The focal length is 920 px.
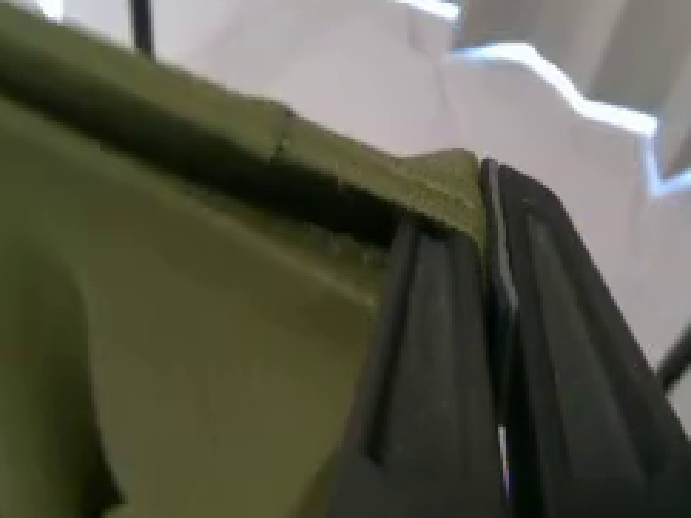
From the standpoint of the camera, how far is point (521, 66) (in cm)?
162.1

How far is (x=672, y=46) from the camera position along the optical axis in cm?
141.6

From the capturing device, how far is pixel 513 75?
1607 millimetres

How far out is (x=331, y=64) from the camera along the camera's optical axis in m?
1.579

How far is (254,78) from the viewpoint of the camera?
1.535 meters

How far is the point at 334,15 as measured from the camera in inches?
64.82

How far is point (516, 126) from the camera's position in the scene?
1.542 metres

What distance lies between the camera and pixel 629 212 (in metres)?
1.463

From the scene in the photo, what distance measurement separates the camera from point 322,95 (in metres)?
1.532

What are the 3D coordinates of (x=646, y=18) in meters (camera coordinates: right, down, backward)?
(0.472, -0.377, -1.406)
